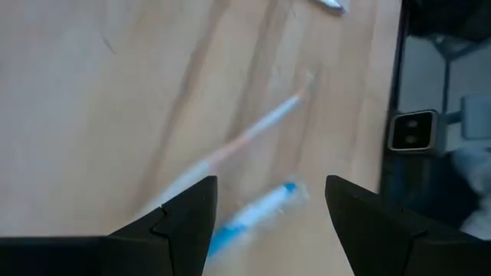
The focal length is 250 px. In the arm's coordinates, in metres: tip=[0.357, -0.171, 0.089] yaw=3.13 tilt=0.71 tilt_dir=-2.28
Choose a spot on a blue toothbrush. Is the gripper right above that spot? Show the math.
Blue toothbrush: at (257, 217)
Going straight down, the gripper lands at: (204, 184)
Gap right in the picture: about 0.044 m
Gap up in the picture: about -0.025 m
Picture right, in the arm's axes = (cos(yaw), sin(yaw)) = (cos(3.13), sin(3.13)) = (-1.000, 0.012)
Picture up, in the arm's axes = (-sin(yaw), cos(yaw)) = (-0.012, -1.000)
Move = gap right * picture right + gap up * picture up = 0.044 * (-1.000, 0.012) + (-0.025) * (-0.012, -1.000) = (-0.044, 0.026) m
Target = tip + move = (0.357, -0.171) + (-0.044, 0.026) = (0.313, -0.145) m
Distance to move = sqrt((-0.044)^2 + 0.026^2) = 0.051 m
Lined up (within 0.02 m)? 0.051 >= 0.02, so no
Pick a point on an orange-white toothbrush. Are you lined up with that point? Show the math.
Orange-white toothbrush: at (245, 139)
Going straight down, the gripper lands at: (204, 184)
Gap right in the picture: about 0.035 m
Gap up in the picture: about 0.036 m
Picture right, in the arm's axes = (cos(yaw), sin(yaw)) = (cos(3.13), sin(3.13)) = (-1.000, 0.012)
Picture up, in the arm's axes = (-sin(yaw), cos(yaw)) = (-0.012, -1.000)
Move = gap right * picture right + gap up * picture up = 0.035 * (-1.000, 0.012) + 0.036 * (-0.012, -1.000) = (-0.035, -0.036) m
Target = tip + move = (0.357, -0.171) + (-0.035, -0.036) = (0.322, -0.207) m
Distance to move = sqrt((-0.035)^2 + (-0.036)^2) = 0.050 m
Lined up (within 0.02 m)? 0.050 >= 0.02, so no
